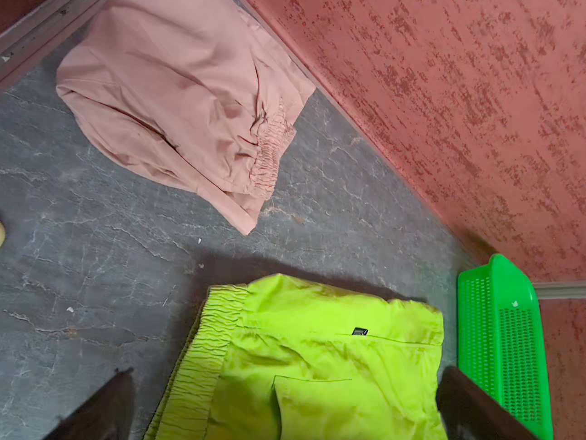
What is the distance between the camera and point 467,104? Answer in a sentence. I'd estimate 55.3 centimeters.
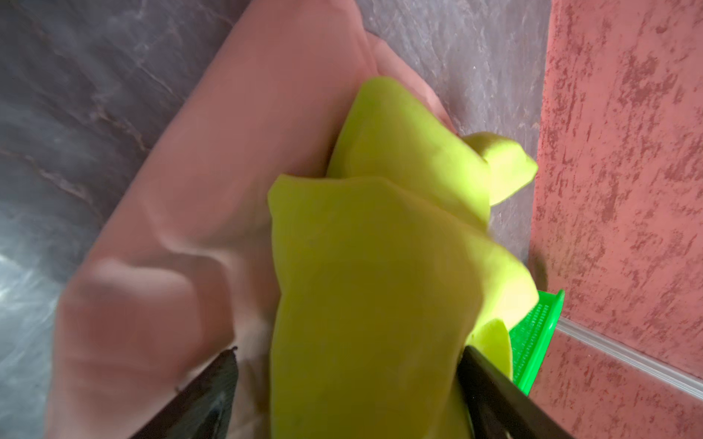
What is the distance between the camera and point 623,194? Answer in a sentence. I'd estimate 47.8 centimeters.
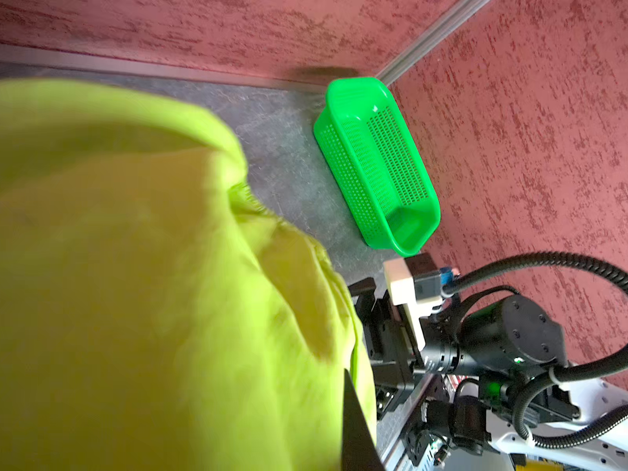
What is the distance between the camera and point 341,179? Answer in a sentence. I'd estimate 57.7 centimeters.
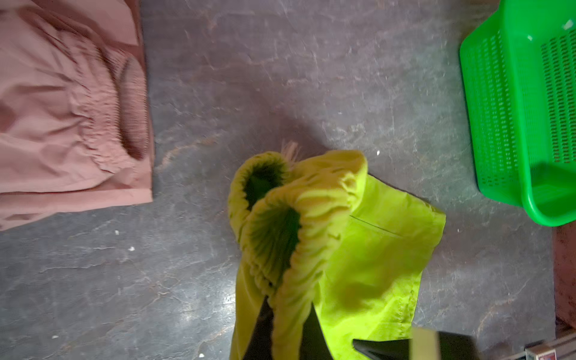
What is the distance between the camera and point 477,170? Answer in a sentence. I'd estimate 40.8 centimeters.
